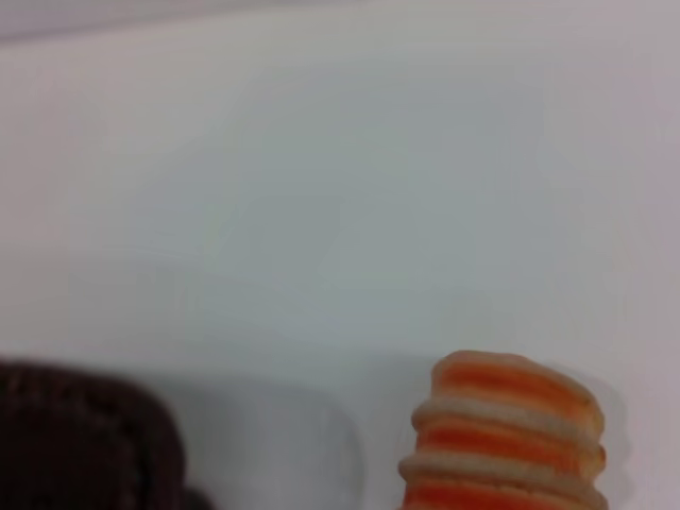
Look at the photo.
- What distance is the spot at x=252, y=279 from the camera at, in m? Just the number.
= 0.332
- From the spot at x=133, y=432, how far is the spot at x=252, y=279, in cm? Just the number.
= 14.9
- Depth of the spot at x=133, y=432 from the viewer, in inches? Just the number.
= 7.5
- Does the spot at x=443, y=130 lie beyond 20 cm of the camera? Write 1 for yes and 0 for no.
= 1
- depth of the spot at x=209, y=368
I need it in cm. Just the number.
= 31.2
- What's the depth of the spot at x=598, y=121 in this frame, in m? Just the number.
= 0.312
